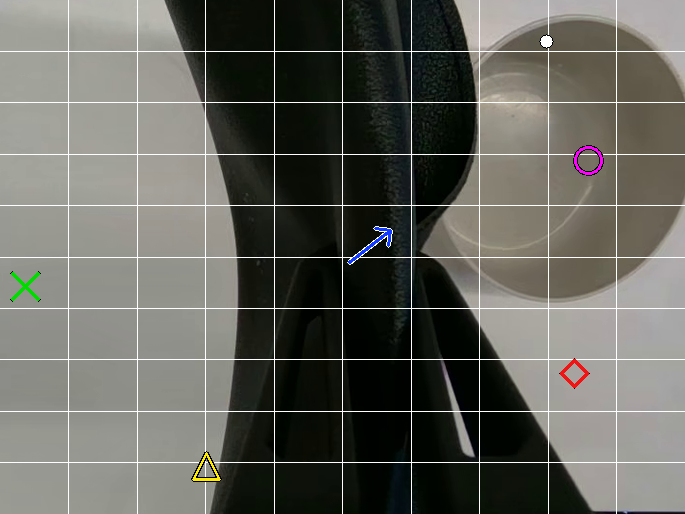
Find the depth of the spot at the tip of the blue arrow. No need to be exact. 10cm
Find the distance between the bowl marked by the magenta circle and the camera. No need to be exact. 31cm
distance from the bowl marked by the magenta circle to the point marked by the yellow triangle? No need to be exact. 24cm
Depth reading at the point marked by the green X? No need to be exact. 27cm
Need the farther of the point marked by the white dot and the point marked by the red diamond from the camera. the point marked by the red diamond
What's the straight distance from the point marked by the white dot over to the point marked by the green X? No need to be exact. 25cm
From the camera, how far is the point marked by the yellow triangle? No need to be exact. 30cm
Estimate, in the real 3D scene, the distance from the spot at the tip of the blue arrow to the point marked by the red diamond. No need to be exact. 27cm
